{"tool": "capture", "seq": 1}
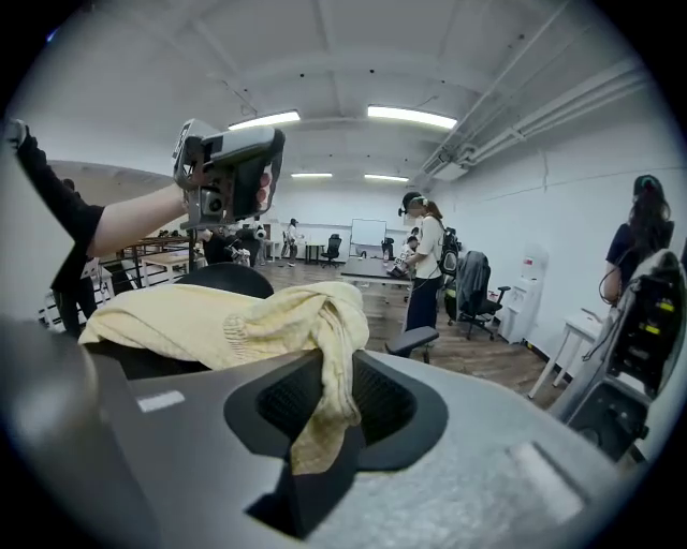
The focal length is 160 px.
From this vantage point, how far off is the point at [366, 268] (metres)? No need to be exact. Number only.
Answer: 1.9
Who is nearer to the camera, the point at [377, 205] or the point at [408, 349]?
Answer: point at [408, 349]
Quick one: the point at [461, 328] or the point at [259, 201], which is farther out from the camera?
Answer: point at [461, 328]
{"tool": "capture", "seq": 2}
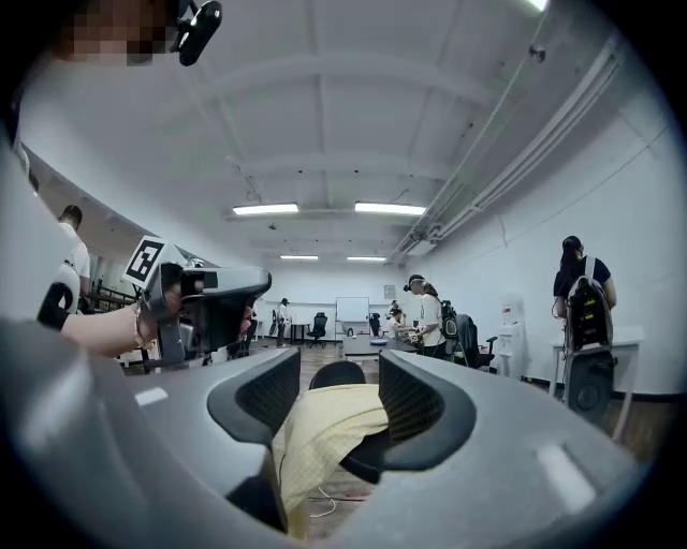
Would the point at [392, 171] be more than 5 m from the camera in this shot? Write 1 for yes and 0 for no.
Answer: 0
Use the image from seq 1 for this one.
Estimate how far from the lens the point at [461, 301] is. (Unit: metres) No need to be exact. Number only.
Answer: 1.7
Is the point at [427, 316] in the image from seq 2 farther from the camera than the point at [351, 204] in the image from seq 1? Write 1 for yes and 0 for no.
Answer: 0
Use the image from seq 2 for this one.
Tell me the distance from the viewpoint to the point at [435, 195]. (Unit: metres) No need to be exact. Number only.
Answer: 3.1
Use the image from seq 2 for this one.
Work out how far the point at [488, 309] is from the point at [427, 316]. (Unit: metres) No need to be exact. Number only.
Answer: 1.9
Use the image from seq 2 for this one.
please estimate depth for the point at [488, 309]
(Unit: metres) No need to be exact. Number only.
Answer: 2.2
